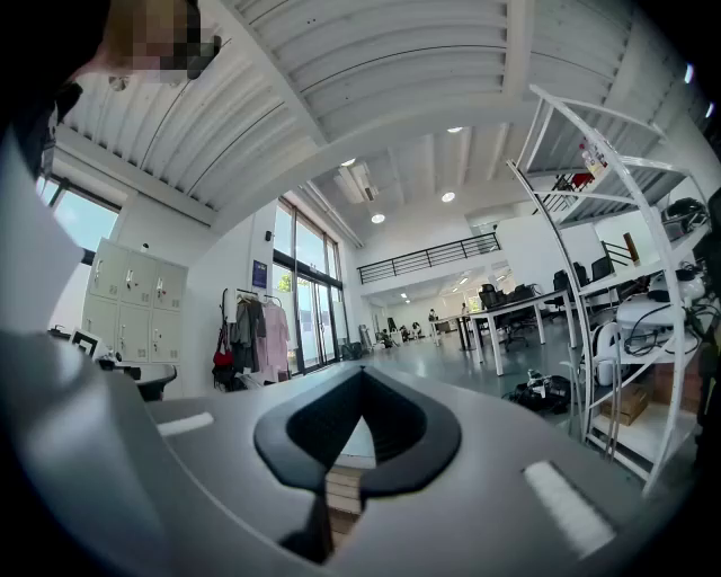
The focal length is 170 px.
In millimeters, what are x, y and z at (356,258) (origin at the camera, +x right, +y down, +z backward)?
(-397, -1169, -7684)

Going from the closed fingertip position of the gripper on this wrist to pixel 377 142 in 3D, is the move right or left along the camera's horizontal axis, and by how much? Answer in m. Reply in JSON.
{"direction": "right", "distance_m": 0.121}

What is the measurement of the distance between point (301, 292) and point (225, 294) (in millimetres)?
2428

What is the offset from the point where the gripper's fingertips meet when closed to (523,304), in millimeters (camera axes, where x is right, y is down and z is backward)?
(1764, 177, -1381)

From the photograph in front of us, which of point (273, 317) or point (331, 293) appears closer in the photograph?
point (273, 317)

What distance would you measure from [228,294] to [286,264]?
2.062 meters

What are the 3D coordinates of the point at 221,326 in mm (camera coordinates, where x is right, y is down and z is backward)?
(-1871, 547, -1797)

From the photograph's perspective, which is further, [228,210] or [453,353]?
[453,353]

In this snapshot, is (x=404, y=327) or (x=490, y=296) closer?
(x=490, y=296)

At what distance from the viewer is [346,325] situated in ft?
20.039

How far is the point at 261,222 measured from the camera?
287.3 centimetres

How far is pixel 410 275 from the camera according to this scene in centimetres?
685.0

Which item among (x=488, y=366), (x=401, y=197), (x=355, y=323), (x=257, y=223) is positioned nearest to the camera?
(x=488, y=366)

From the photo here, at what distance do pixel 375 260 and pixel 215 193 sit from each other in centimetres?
626.8

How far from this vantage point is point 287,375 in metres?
2.439

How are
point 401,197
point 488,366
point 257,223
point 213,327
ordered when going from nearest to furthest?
point 213,327
point 488,366
point 257,223
point 401,197

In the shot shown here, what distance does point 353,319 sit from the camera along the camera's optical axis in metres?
6.158

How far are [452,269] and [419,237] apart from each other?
195.8cm

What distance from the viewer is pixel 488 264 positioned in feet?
19.466

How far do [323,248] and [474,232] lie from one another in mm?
6320

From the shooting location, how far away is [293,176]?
1.481 meters

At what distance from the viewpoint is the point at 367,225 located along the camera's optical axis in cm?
766.2

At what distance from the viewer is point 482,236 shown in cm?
620.8

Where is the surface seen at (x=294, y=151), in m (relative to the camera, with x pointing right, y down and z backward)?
(-0.718, -1.349, -1.401)

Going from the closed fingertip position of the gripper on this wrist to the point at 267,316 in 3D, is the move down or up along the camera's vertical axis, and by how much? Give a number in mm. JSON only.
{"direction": "down", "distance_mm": 396}

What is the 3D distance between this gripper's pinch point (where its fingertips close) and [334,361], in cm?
523.4

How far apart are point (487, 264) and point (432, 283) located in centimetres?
239.3
